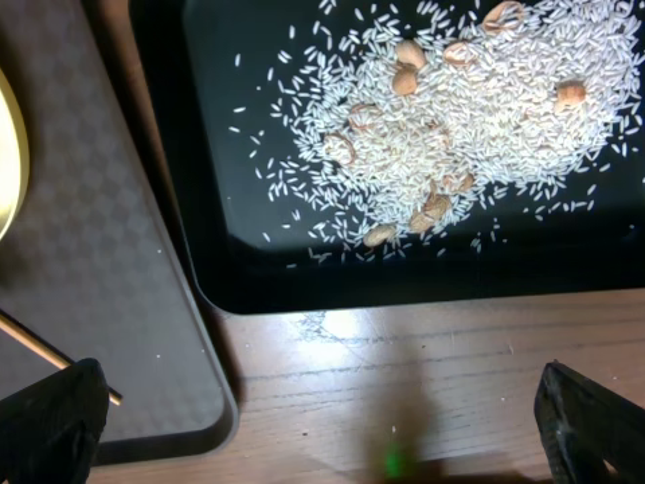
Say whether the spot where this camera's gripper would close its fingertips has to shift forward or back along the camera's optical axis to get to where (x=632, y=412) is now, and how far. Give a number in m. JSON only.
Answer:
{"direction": "back", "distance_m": 0.022}

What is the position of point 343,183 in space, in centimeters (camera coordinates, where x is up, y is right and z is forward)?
(3.5, 1.2, 26.0)

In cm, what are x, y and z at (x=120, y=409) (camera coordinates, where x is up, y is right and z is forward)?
(-13.4, -16.2, 34.5)

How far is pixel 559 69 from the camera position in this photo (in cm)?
22.6

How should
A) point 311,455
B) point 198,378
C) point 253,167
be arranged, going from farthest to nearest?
point 311,455
point 198,378
point 253,167

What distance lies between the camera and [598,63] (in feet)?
0.733

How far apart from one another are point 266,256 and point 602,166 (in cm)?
20.4

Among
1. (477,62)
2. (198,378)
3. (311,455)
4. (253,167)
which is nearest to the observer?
(477,62)

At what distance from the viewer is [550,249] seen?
264mm

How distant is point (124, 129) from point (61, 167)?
59 mm

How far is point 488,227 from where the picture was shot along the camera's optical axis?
264 millimetres

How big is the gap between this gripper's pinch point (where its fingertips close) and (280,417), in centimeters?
26.5

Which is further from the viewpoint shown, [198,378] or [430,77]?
[198,378]

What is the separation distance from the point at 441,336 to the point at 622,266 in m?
0.114

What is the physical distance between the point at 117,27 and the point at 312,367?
249mm

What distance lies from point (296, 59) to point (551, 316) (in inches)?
8.91

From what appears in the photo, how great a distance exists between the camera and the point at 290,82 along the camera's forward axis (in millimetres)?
242

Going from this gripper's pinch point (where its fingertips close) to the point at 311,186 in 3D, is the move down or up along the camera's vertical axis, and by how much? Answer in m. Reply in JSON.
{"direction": "up", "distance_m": 0.068}

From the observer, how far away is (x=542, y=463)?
1.097ft

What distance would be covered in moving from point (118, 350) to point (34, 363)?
75mm

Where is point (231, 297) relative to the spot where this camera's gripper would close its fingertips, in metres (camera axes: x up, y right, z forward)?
(0.000, -0.054, 0.171)

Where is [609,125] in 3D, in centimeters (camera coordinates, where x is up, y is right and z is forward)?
(6.3, 15.5, 23.6)

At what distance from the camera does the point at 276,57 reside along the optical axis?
0.238 meters

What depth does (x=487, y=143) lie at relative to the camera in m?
0.243

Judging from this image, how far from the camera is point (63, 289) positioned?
0.307m

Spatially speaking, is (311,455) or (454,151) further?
(311,455)
